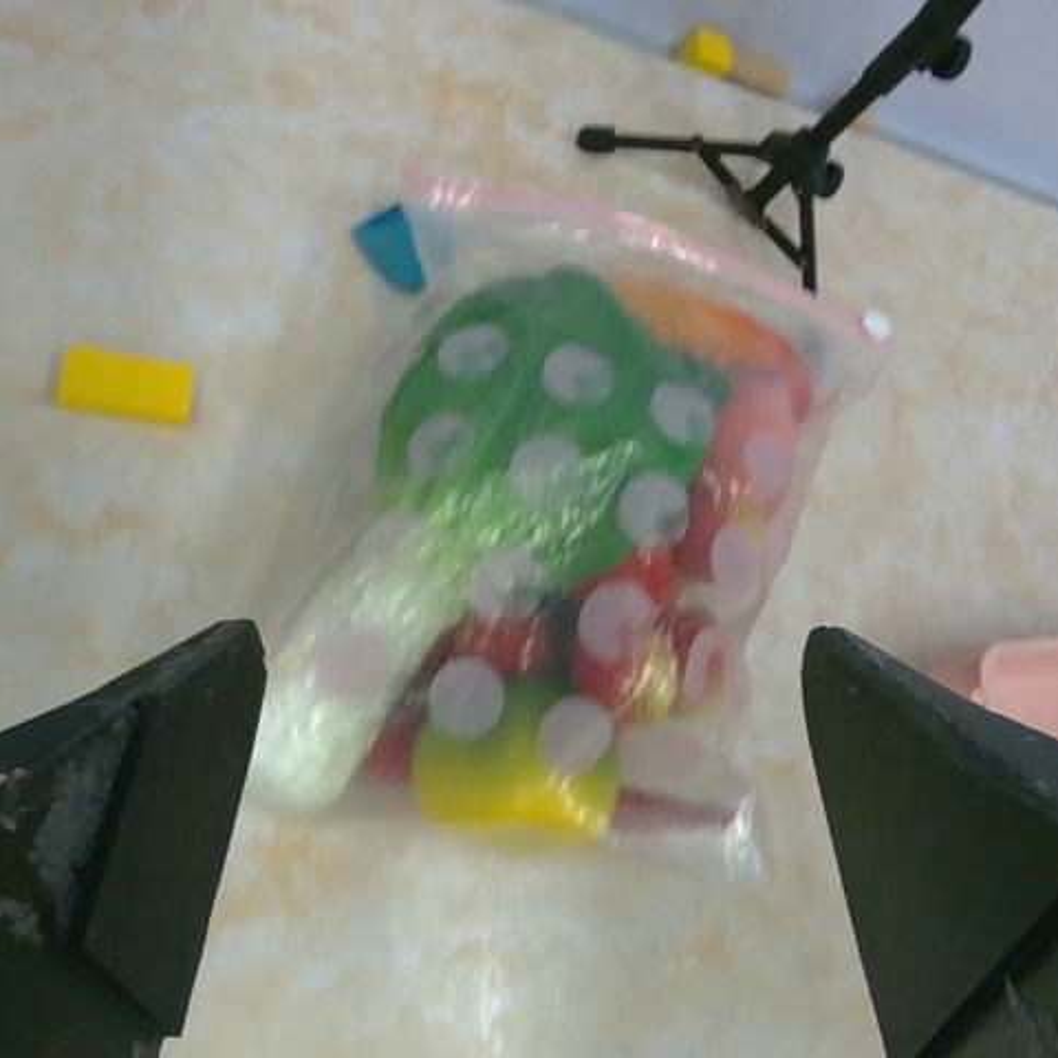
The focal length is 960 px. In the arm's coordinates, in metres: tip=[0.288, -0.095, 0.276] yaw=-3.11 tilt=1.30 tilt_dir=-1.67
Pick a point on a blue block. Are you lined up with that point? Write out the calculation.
Blue block: pixel (382, 232)
Where the gripper would land if it went straight down: (273, 804)
Offset right in the image ≈ 0.029 m
Offset up in the image ≈ 0.269 m
Image right, in the arm's axes = (cos(yaw), sin(yaw)) = (cos(-3.11), sin(-3.11)) = (-1.000, -0.032)
Image up, in the arm's axes = (-sin(yaw), cos(yaw)) = (0.032, -1.000)
Move = offset right * image right + offset up * image up = 0.029 * (-1.000, -0.032) + 0.269 * (0.032, -1.000) = (-0.020, -0.270) m
Target = tip + move = (0.288, -0.095) + (-0.020, -0.270) = (0.268, -0.365) m
Length of the move = sqrt((-0.020)^2 + (-0.270)^2) = 0.271 m
Lined up (within 0.02 m)? 0.271 >= 0.02, so no
